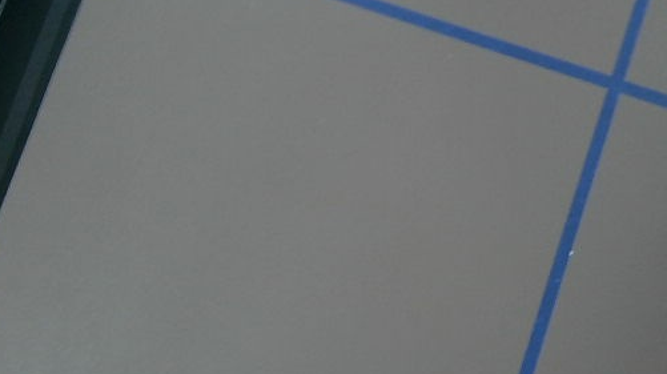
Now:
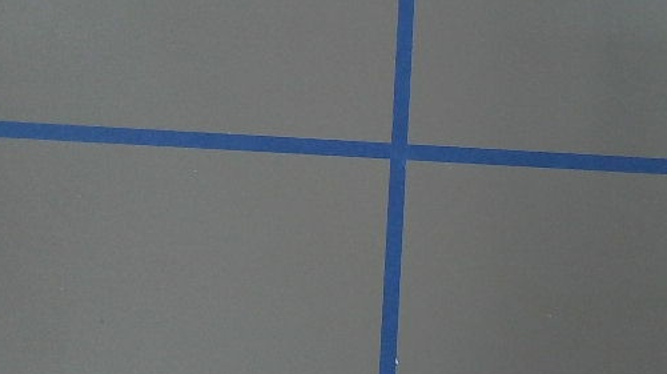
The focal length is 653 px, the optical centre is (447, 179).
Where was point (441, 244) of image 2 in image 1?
[631, 166]
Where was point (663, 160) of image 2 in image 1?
out of view
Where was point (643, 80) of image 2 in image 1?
out of view
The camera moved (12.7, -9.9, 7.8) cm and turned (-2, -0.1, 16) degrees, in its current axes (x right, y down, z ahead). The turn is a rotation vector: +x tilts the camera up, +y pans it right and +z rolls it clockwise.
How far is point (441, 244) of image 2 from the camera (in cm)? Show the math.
In image 1: (631, 166)
Lens distortion: small
Without the rotation = (631, 166) rotated by (2, 0.1, -16) degrees = (619, 93)
Parallax in x = 619 − 441 = 178 px
Pixels from centre = 619 − 447 = 172 px
Depth = (focal length × move right − pixels from centre × move ahead) / parallax = (653 × 12.7 − 172 × 7.8) / 178 = (8293.1 − 1341.6) / 178 = 6951.5 / 178 = 39.1 cm
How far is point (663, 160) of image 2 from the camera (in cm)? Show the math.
In image 1: out of view, so can't triangulate
Depth ≈ 39.9 cm
